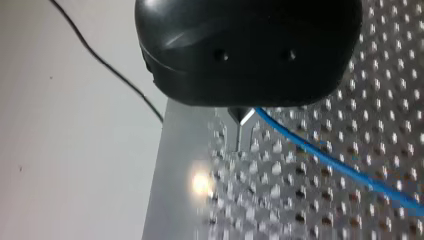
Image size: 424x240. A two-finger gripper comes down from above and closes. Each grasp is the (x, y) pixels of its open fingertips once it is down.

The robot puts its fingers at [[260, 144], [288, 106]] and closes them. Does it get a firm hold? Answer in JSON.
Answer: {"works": true}

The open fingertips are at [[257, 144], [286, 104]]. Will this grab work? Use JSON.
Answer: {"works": true}

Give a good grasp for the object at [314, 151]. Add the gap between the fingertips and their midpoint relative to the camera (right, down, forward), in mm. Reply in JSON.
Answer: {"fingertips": [[263, 119], [327, 160]], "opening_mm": 64, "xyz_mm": [67, 8, 260]}

